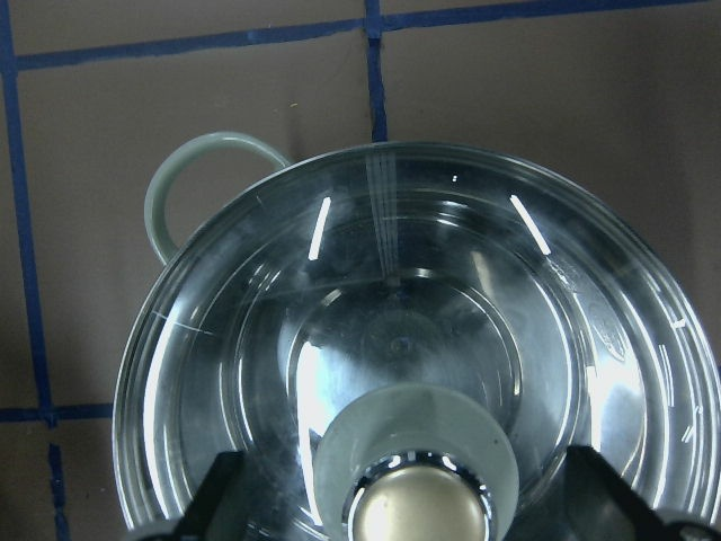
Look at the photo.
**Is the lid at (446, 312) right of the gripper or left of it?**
right

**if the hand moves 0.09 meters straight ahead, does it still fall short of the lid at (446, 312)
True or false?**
true

